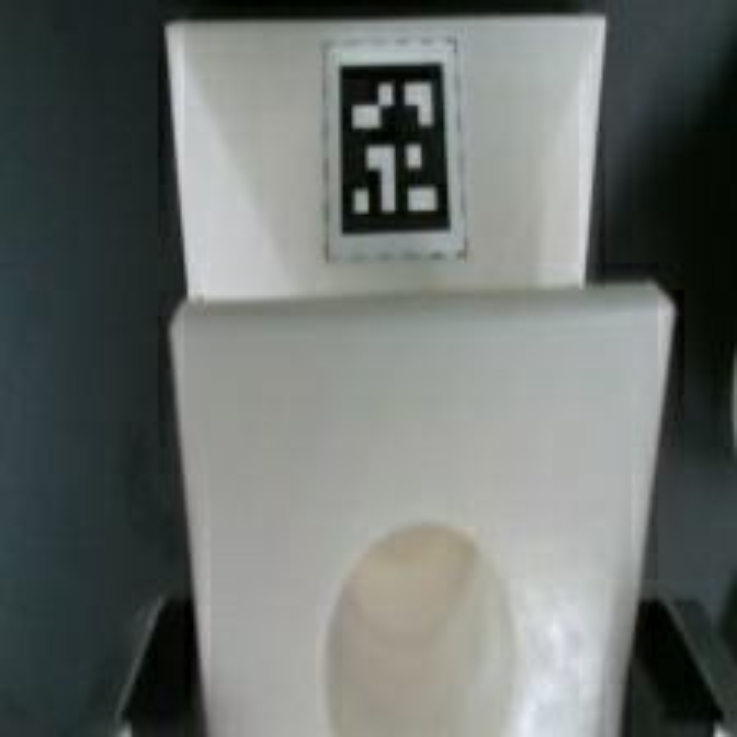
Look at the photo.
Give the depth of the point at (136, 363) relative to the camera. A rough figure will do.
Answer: Roughly 5 in from the viewpoint.
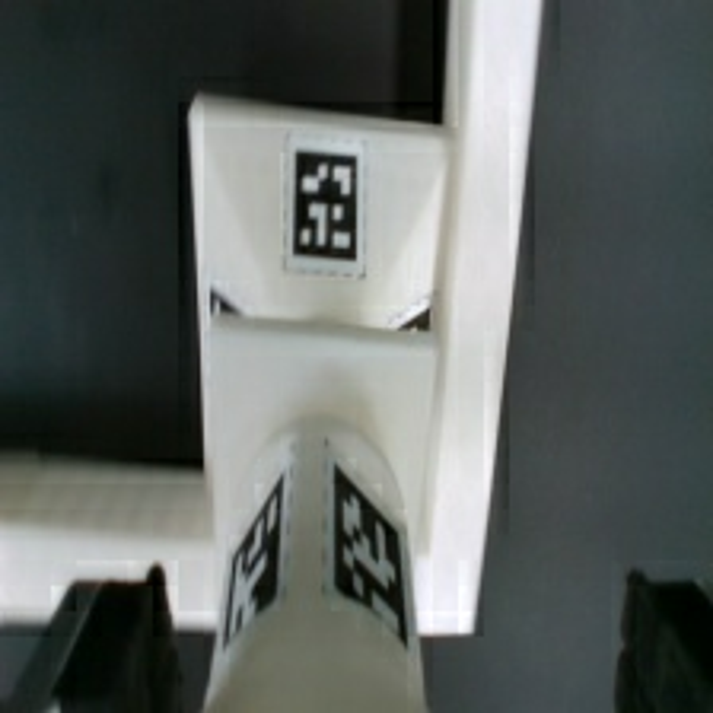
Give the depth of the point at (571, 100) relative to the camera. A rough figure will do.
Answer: Roughly 7 in from the viewpoint.
